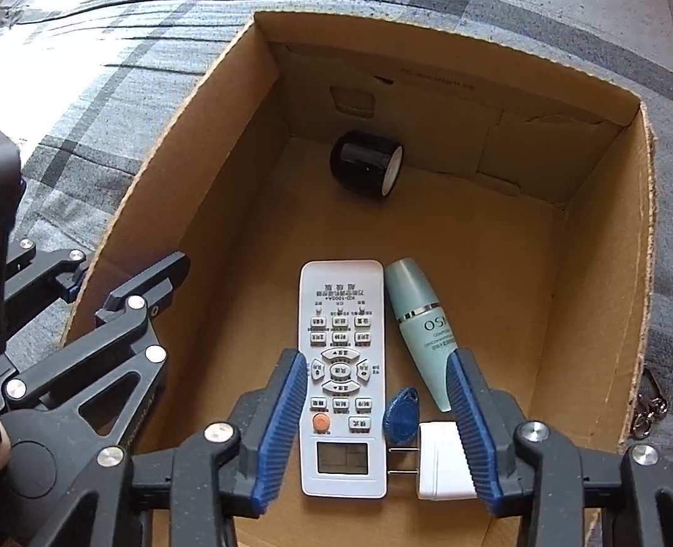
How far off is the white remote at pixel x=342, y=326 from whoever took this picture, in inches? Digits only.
8.0
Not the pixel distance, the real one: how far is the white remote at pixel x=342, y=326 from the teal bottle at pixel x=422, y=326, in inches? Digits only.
1.7
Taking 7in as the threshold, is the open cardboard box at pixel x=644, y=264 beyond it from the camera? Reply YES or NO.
NO.
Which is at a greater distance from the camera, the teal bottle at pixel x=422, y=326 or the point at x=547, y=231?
point at x=547, y=231
